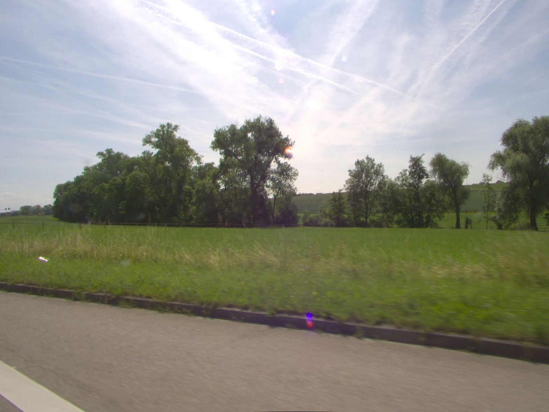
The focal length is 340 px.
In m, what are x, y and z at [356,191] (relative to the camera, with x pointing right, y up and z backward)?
(19.36, 3.19, -78.16)

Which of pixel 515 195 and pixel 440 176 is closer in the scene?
pixel 515 195

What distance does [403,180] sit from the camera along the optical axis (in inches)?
2956

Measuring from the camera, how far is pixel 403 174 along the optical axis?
7163 centimetres

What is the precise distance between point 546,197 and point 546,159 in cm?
681

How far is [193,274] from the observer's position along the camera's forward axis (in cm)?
693

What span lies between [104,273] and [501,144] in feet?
241

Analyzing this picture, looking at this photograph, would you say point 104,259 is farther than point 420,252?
No

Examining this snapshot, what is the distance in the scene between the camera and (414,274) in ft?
20.1

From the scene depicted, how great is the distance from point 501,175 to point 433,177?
12.3 metres

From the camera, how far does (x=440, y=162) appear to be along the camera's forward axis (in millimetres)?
65649

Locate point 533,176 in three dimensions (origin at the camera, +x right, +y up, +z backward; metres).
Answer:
(47.50, 5.13, -58.98)

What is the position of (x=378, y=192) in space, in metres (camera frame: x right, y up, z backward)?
(23.83, 2.94, -75.88)

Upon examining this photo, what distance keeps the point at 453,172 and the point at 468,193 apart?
4.99 metres

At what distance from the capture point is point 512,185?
56.5 metres

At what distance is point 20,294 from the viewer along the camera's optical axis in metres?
7.02

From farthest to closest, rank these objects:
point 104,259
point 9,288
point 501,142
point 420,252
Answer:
point 501,142 → point 420,252 → point 104,259 → point 9,288

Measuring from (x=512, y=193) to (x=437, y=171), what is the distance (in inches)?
569

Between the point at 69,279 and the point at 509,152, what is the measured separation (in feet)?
225

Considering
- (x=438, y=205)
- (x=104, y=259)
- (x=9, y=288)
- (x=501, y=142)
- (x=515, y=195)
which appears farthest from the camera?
(x=438, y=205)

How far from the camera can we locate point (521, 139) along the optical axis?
2172 inches

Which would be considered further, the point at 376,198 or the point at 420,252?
the point at 376,198

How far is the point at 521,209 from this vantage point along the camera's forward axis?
56515 millimetres
